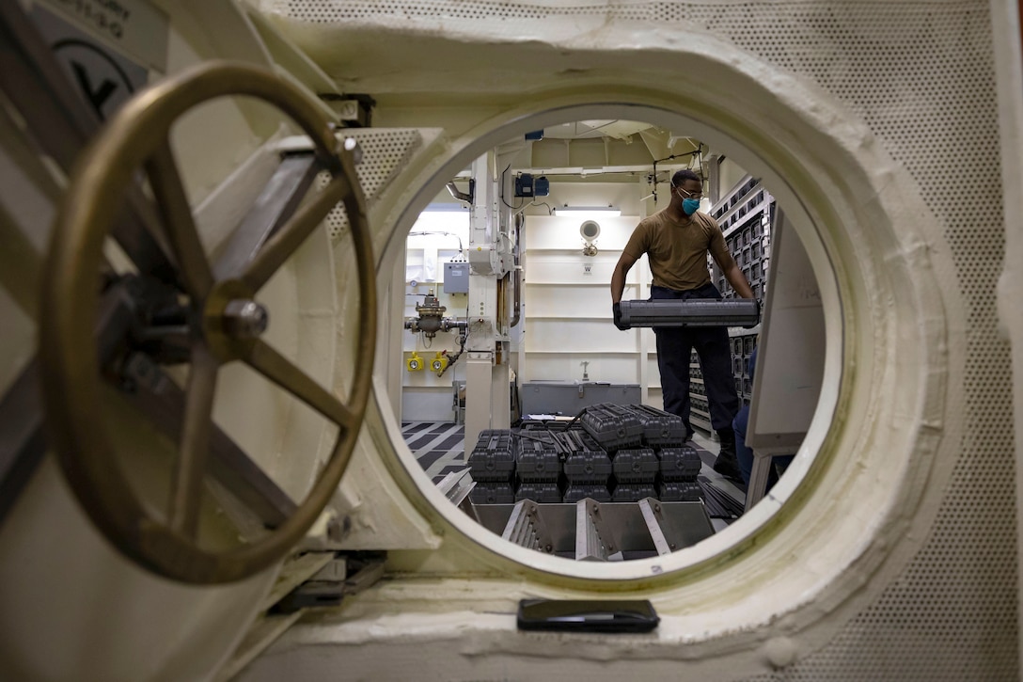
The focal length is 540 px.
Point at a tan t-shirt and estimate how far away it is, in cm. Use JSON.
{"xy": [677, 249], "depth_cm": 312.8}
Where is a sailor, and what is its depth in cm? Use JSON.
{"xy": [687, 279], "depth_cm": 312.3}
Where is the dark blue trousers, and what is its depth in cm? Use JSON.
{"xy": [709, 362], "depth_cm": 296.4}
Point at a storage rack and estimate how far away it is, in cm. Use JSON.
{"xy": [753, 263], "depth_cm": 324.1}
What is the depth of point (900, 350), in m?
1.367
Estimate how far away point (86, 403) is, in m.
0.828
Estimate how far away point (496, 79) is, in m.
1.504
